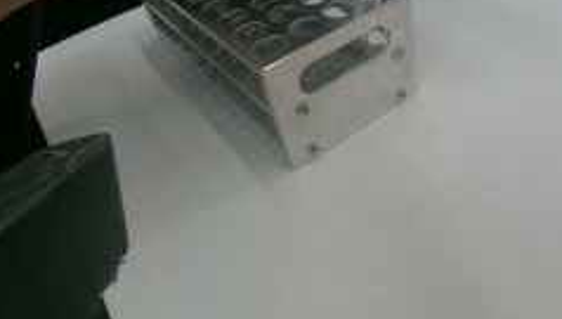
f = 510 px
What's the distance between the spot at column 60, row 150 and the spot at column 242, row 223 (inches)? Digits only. 8
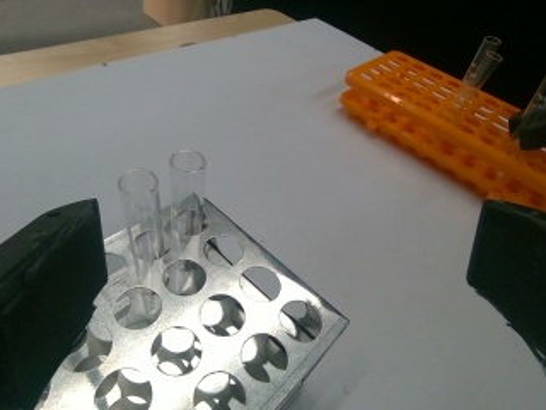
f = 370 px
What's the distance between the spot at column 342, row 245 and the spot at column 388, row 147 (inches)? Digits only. 6
